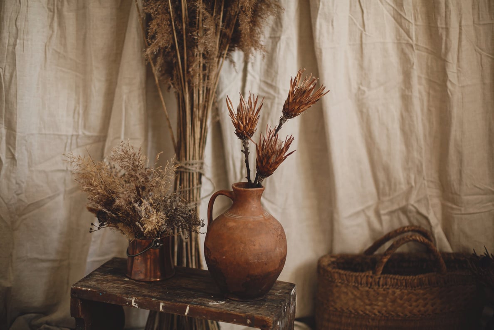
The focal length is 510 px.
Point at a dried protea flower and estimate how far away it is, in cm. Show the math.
Position in the image: (270, 154)
Edge pixels: (256, 185), (277, 134)
Size in the image = √((277 − 256)² + (185 − 134)²) = 55 px
Actual size ≈ 11.3 cm
Distance = focal length × actual size ÷ size in the image = 510 × 11.3 ÷ 55 = 104.8 cm
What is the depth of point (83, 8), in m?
1.427
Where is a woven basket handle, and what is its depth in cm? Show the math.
Position in the image: (406, 240)
Edge pixels: (382, 255), (438, 251)
Size in the image = √((438 − 382)² + (255 − 251)²) = 56 px
Actual size ≈ 14.6 cm
Distance = focal length × actual size ÷ size in the image = 510 × 14.6 ÷ 56 = 133.0 cm
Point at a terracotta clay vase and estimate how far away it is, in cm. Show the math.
Position in the image: (244, 245)
Edge pixels: (239, 183), (248, 300)
Size in the image = √((248 − 239)² + (300 − 183)²) = 117 px
Actual size ≈ 24.5 cm
Distance = focal length × actual size ÷ size in the image = 510 × 24.5 ÷ 117 = 106.8 cm
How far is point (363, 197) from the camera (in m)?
1.458
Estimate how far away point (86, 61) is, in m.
1.456
